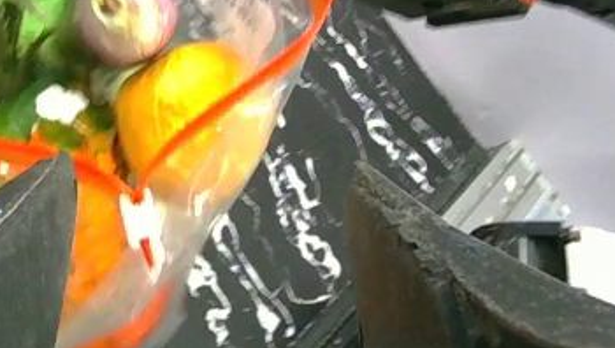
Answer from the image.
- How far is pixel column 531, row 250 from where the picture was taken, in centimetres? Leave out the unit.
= 52.9
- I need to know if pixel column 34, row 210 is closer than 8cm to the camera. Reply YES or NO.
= NO
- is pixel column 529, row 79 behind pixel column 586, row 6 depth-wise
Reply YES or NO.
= YES
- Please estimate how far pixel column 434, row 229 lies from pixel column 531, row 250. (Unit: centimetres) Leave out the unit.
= 43.9
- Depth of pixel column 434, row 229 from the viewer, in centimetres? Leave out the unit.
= 11.0
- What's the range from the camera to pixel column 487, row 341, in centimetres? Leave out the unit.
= 7.4
